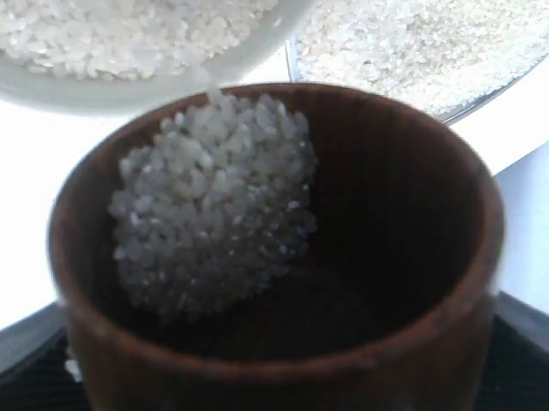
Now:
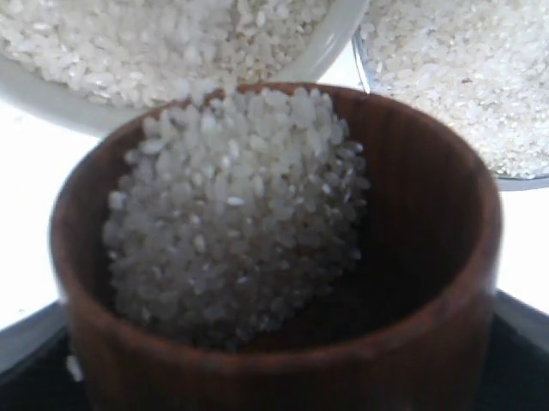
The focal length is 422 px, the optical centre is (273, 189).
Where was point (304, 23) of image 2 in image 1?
[256, 11]
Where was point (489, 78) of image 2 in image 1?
[382, 63]
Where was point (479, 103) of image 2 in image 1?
[371, 82]
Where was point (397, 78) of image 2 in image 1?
[317, 60]
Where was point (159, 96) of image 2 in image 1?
[109, 68]
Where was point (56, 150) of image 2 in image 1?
out of view
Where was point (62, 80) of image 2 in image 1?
out of view
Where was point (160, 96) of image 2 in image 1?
[109, 68]
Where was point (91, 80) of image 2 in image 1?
[34, 48]
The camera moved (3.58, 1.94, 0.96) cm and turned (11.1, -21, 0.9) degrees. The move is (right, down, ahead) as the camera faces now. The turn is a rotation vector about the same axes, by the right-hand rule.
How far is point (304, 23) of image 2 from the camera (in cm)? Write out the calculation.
In image 1: (256, 11)
Lens distortion: small
Without the rotation = (256, 11) rotated by (-11.1, 21, -0.9) degrees = (410, 94)
Shift in x = 410 - 304 = 106 px
Pixels from centre = 410 - 273 = 137 px
Depth = (focal length · move right - pixels from centre · move ahead) / shift = (422 · 3.58 - 137 · 0.96) / 106 = (1510.76 - 131.52) / 106 = 1379.24 / 106 = 13.0 cm
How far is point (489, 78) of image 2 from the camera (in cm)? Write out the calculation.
In image 1: (382, 63)
Lens distortion: small
Without the rotation = (382, 63) rotated by (-11.1, 21, -0.9) degrees = (563, 131)
Shift in x = 563 - 489 = 74 px
Pixels from centre = 563 - 273 = 290 px
Depth = (focal length · move right - pixels from centre · move ahead) / shift = (422 · 3.58 - 290 · 0.96) / 74 = (1510.76 - 278.4) / 74 = 1232.36 / 74 = 16.7 cm
